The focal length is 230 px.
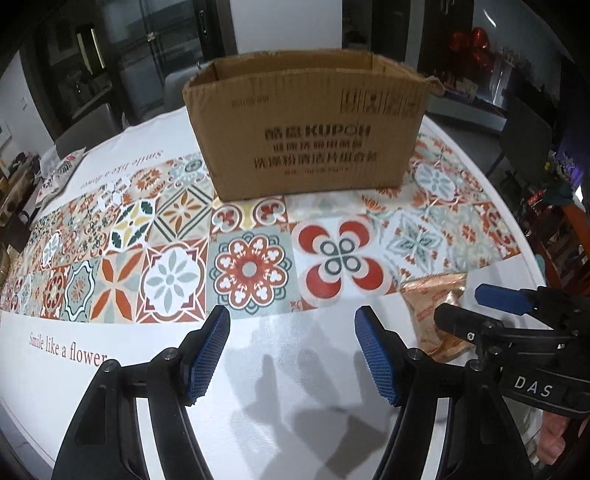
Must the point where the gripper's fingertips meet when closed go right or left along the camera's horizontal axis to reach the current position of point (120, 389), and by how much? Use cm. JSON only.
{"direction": "left", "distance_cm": 6.5}

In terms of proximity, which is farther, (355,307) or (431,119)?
(431,119)

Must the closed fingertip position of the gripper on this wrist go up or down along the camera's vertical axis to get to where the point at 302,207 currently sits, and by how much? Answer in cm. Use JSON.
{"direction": "up", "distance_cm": 8.5}

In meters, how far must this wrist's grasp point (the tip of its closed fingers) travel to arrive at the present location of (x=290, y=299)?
0.072

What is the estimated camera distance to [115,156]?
1.309ft

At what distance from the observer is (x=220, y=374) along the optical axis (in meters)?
0.168

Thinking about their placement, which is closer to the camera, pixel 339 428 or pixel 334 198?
pixel 339 428

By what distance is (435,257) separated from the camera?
8.43 inches

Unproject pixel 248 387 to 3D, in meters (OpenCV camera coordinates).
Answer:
(-0.036, 0.113, 0.162)

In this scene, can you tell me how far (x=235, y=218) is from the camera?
0.835 ft

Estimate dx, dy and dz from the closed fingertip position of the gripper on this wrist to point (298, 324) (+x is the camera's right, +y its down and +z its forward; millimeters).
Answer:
(6, 28, 59)

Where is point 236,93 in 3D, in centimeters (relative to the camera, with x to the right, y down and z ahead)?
(-4.6, -12.9, 14.9)

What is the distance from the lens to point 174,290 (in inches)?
8.30

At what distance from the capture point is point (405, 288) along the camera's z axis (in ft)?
0.615

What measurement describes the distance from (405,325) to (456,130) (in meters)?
2.706

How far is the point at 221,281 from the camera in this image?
8.44 inches

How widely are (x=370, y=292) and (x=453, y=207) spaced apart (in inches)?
7.28

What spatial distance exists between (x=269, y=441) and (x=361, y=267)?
181 millimetres

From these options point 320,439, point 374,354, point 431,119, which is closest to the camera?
point 374,354

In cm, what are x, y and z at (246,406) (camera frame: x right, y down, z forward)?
(-3.8, 12.8, 15.3)

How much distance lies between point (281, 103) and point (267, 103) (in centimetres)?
1.2

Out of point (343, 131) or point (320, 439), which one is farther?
point (343, 131)

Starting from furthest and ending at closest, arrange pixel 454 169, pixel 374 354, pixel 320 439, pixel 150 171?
1. pixel 150 171
2. pixel 454 169
3. pixel 320 439
4. pixel 374 354

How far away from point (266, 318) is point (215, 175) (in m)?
0.156

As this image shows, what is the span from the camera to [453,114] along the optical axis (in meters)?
1.541

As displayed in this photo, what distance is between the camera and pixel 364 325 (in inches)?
4.15

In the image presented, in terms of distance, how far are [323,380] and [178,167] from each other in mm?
362
